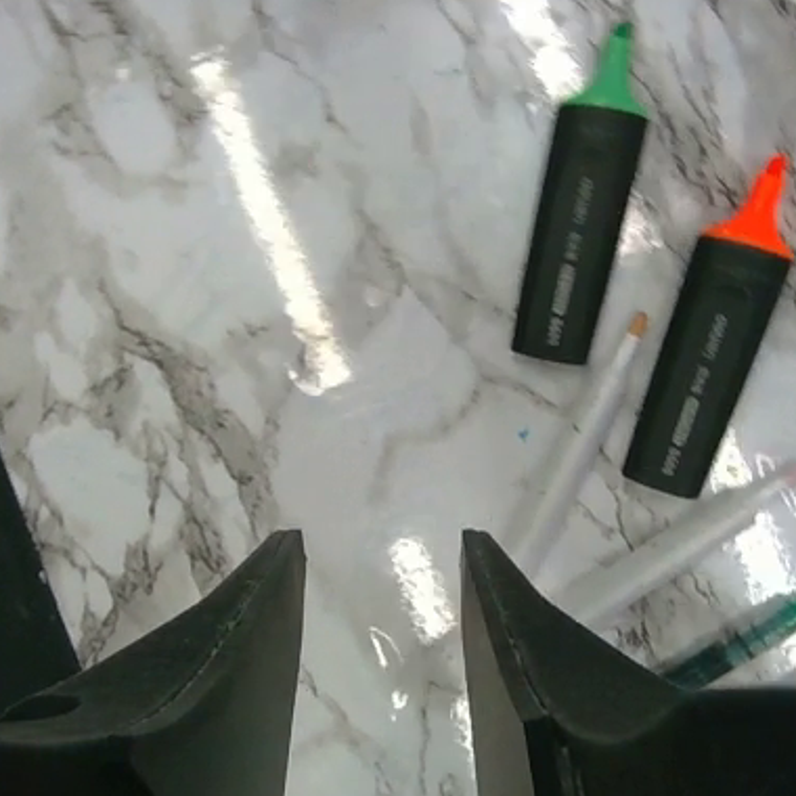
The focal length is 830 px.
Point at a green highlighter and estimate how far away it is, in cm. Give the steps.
Pixel: (581, 235)
Edge pixels: (545, 361), (624, 25)
Size in pixels = √((624 - 545)² + (361 - 25)²) = 345 px
Real size ≈ 9.9 cm
Depth = focal length × real size / size in pixels = 830 × 9.9 / 345 = 23.8 cm
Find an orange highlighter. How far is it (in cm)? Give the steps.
Pixel: (706, 355)
Edge pixels: (663, 493), (775, 155)
Size in pixels = √((775 - 663)² + (493 - 155)²) = 356 px
Real size ≈ 10.0 cm
Depth = focal length × real size / size in pixels = 830 × 10.0 / 356 = 23.3 cm
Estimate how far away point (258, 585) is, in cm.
11.4
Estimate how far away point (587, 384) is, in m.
0.253
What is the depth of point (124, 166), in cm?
27.9
